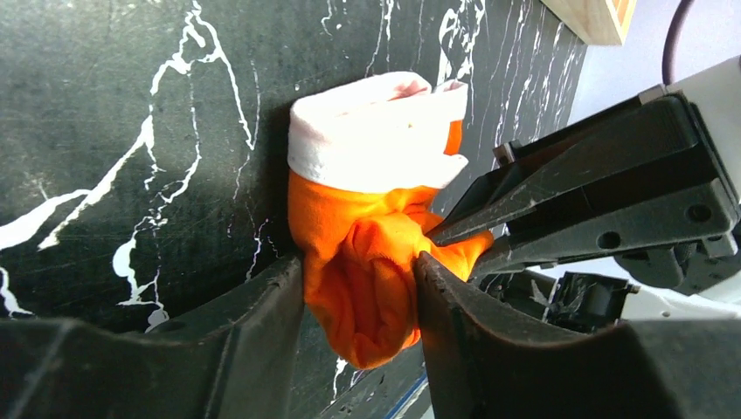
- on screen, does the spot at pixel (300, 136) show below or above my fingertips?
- The spot at pixel (300, 136) appears above the fingertips in the picture.
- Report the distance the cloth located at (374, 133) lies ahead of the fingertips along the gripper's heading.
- Moving straight along its axis, the tool tip reaches the level of the cloth located at (374, 133) after 0.9 in.
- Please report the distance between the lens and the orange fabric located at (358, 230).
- Measured from the camera, the orange fabric located at (358, 230) is 5.2 in away.
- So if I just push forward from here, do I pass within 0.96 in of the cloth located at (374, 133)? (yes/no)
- No
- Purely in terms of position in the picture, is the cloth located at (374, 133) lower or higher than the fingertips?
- In the picture, the cloth located at (374, 133) appears higher than the fingertips.
